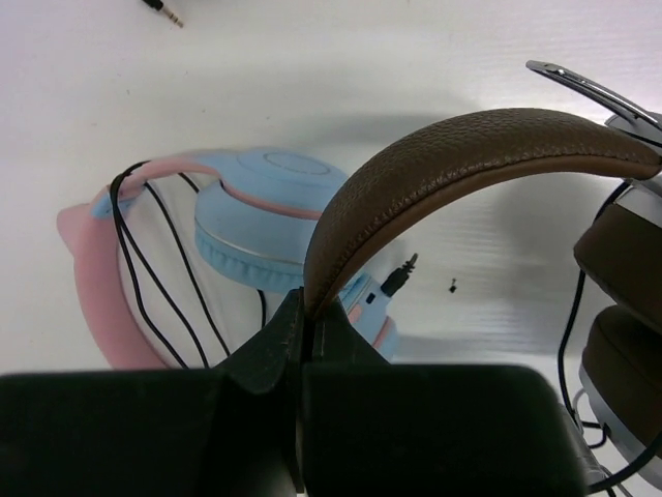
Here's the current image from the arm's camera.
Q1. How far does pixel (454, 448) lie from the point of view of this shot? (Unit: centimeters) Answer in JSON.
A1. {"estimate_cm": 3.0}

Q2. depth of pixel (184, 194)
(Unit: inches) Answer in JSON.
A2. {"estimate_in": 10.0}

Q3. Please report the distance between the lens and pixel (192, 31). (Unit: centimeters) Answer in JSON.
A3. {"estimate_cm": 22.8}

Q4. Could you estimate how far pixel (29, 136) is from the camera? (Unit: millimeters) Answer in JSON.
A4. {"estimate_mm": 266}

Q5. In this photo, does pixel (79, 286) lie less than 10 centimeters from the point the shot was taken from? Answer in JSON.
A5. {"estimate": false}

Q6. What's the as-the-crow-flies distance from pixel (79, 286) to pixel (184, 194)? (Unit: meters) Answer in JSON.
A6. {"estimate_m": 0.091}

